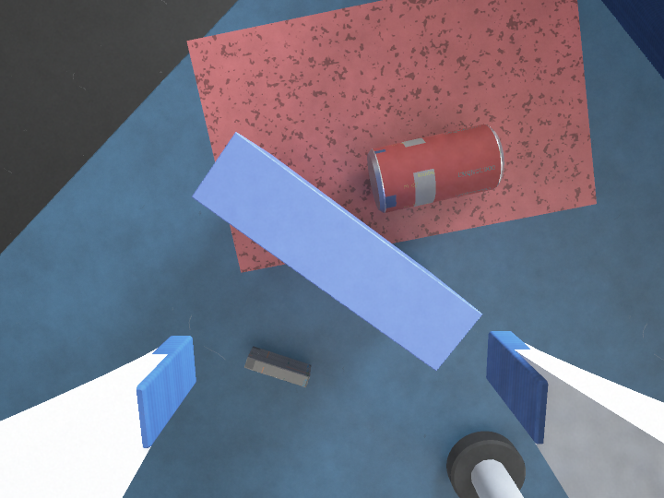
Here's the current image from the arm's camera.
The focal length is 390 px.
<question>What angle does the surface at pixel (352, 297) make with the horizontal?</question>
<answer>0 degrees</answer>
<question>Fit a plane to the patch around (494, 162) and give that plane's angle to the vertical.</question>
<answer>79 degrees</answer>
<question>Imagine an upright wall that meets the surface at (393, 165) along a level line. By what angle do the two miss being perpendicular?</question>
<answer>21 degrees</answer>
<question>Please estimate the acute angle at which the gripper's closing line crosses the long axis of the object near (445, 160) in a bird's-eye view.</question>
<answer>11 degrees</answer>
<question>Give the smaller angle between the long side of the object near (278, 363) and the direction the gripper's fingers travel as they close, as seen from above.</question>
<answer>20 degrees</answer>
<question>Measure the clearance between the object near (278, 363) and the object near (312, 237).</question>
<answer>4.6 inches</answer>
